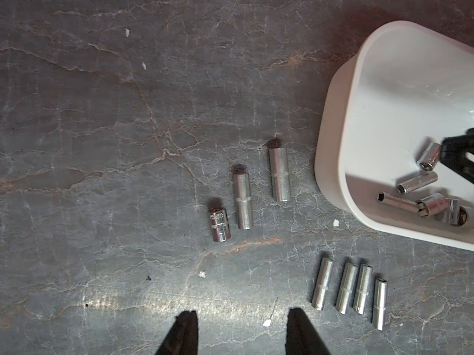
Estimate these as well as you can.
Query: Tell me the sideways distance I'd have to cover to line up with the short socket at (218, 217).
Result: 2.0 cm to the left
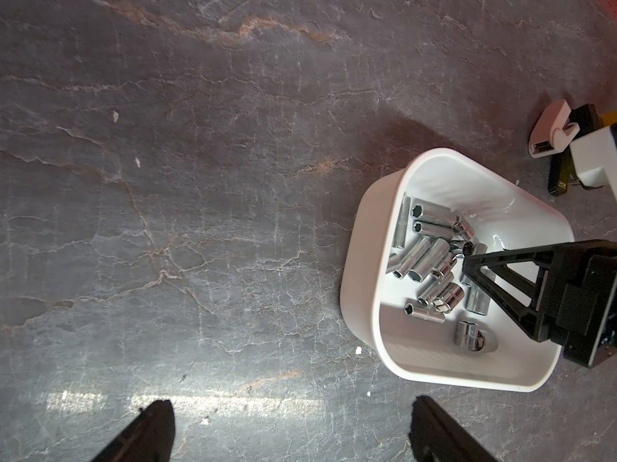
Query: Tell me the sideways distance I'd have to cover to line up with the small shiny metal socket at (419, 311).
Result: 12.7 cm to the right
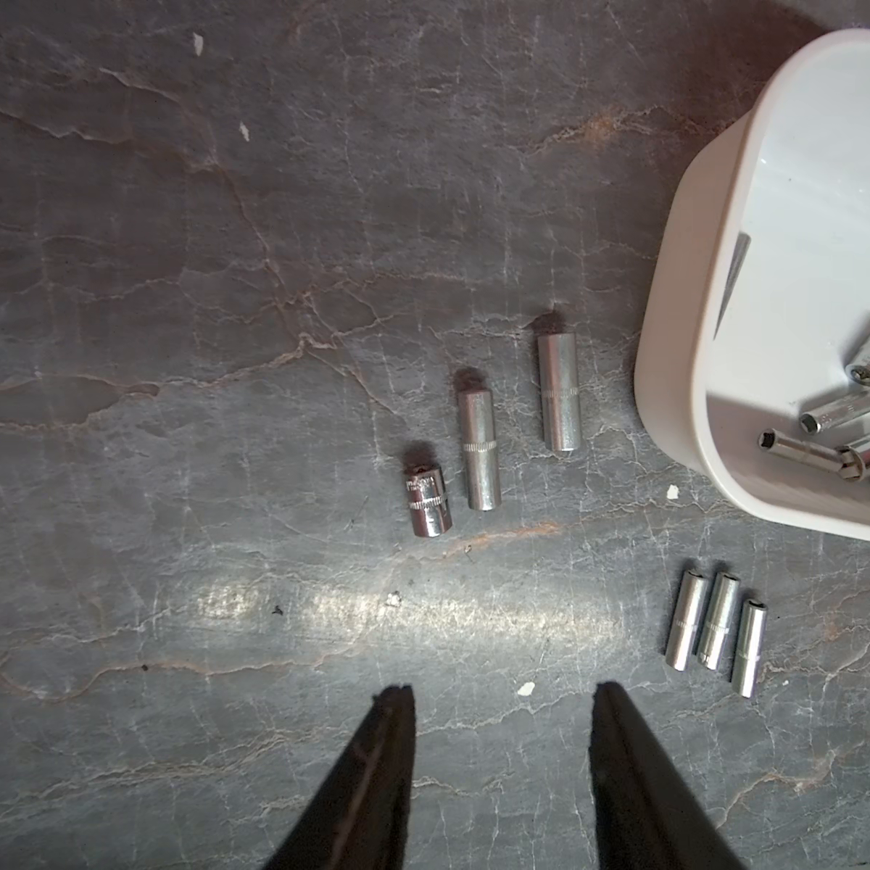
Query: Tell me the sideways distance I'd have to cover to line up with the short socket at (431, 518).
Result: 2.9 cm to the left
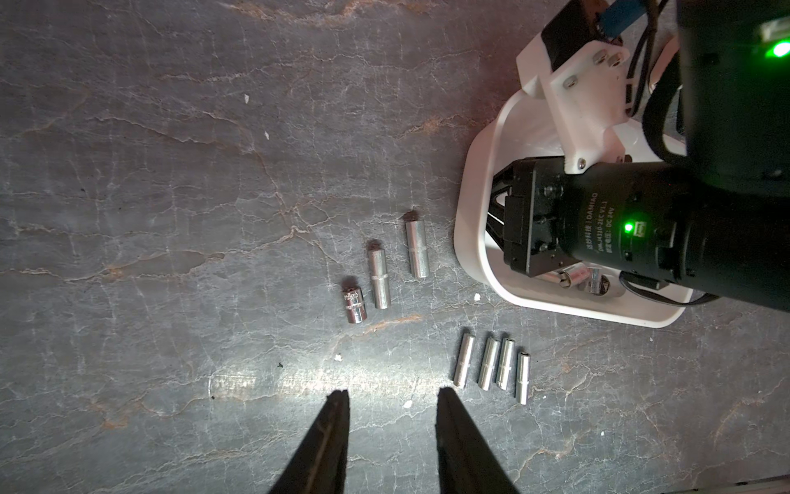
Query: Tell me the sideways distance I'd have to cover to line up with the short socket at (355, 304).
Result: 3.1 cm to the left
